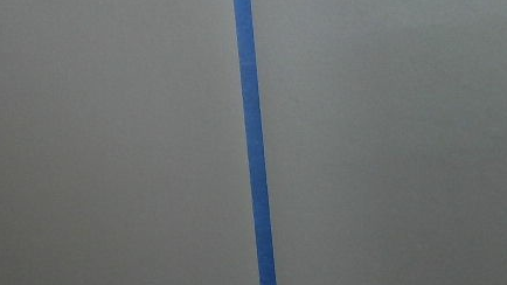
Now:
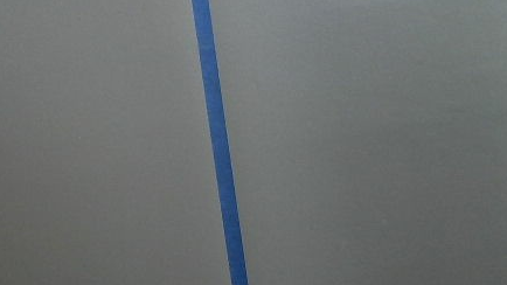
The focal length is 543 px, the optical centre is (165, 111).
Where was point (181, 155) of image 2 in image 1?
[217, 171]
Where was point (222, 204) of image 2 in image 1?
[256, 221]
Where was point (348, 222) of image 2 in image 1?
[381, 243]
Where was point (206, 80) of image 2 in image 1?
[245, 96]
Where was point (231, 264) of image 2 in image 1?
[262, 279]
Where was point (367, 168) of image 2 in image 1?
[404, 191]
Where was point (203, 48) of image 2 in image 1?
[244, 64]
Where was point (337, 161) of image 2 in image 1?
[373, 183]
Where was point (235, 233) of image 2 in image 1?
[267, 248]
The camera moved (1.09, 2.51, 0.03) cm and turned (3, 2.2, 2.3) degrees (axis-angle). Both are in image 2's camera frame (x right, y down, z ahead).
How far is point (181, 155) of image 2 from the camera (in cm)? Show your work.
Same point in image 1: (217, 171)
Lens distortion: small
Without the rotation = (217, 171) rotated by (-3, -2.2, -2.3) degrees = (199, 198)
Disparity in y = 198 - 155 = 43 px
Pixels from centre = 198 - 111 = 87 px
Depth = (focal length · move down - pixels from centre · move ahead) / disparity = (543 · 2.51 - 87 · 0.03) / 43 = (1362.93 - 2.61) / 43 = 1360.32 / 43 = 31.6 cm
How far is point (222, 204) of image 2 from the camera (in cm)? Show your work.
Same point in image 1: (256, 221)
Lens distortion: small
Without the rotation = (256, 221) rotated by (-3, -2.2, -2.3) degrees = (241, 247)
Disparity in y = 247 - 204 = 43 px
Pixels from centre = 247 - 111 = 136 px
Depth = (focal length · move down - pixels from centre · move ahead) / disparity = (543 · 2.51 - 136 · 0.03) / 43 = (1362.93 - 4.08) / 43 = 1358.85 / 43 = 31.6 cm
